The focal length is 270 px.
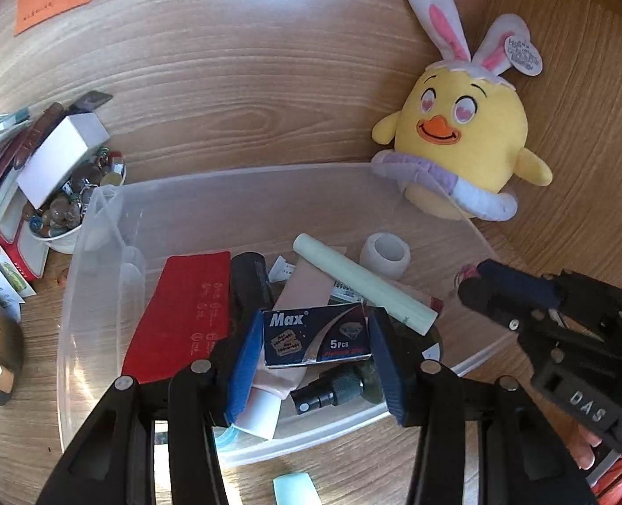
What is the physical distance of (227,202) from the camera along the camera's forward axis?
0.181 metres

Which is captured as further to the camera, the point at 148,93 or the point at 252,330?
the point at 148,93

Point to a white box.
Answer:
(63, 155)

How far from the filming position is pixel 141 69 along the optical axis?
16.2 cm

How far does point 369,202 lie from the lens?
0.762 feet

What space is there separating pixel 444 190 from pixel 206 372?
0.722 ft

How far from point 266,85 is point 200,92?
0.065m

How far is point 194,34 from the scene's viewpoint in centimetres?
16.0

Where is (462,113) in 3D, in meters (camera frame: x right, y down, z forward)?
(0.139, -0.127, 0.198)

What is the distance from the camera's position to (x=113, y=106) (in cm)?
17.3

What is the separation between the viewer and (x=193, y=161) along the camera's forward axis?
25.6cm

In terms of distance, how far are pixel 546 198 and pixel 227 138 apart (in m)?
0.369

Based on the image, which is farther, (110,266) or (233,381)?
(110,266)

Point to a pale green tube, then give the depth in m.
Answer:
(361, 288), 0.161 m

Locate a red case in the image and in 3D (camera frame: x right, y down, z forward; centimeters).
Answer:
[180, 314], at (-7.6, 3.6, 14.2)

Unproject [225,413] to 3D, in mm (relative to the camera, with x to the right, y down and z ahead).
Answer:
(-24, 45, 64)

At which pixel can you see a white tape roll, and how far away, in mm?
(384, 255), 215 mm

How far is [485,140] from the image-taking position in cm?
19.5

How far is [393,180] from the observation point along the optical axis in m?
0.222

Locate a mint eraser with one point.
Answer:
(297, 500)

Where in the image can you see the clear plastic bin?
(96,244)

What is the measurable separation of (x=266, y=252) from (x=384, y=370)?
154mm

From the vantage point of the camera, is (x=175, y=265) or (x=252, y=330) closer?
(x=252, y=330)
